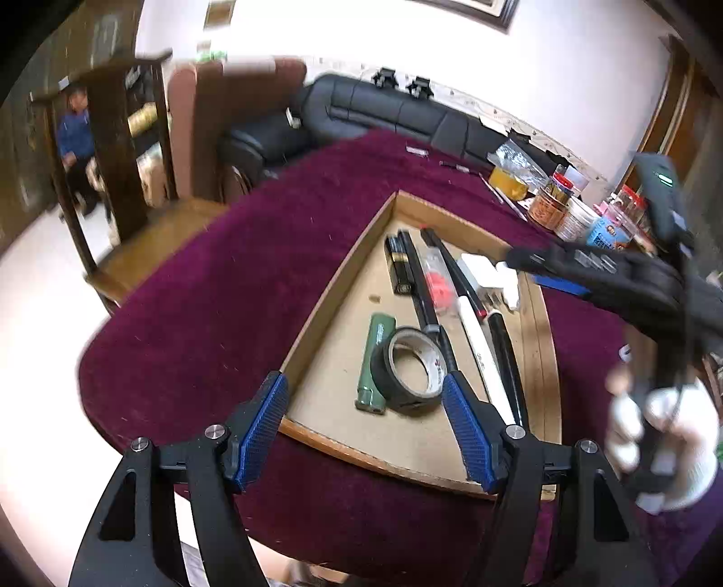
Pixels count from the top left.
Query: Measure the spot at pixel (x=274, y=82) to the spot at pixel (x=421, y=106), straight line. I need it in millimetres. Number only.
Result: 829
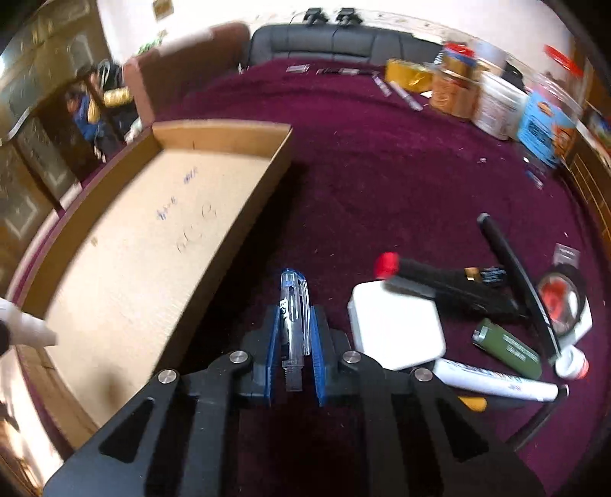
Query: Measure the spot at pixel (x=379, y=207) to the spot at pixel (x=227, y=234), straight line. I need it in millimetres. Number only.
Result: 121
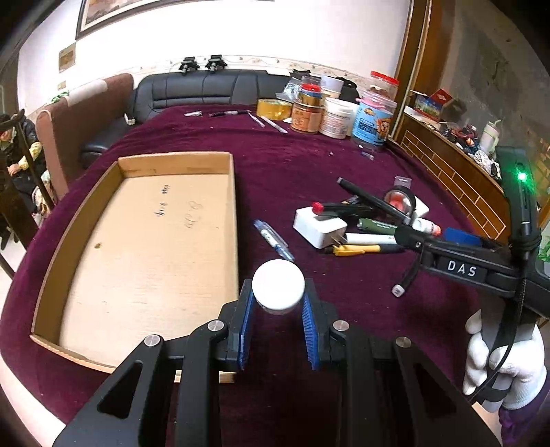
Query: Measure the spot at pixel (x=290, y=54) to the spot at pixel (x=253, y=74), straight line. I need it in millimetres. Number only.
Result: 390
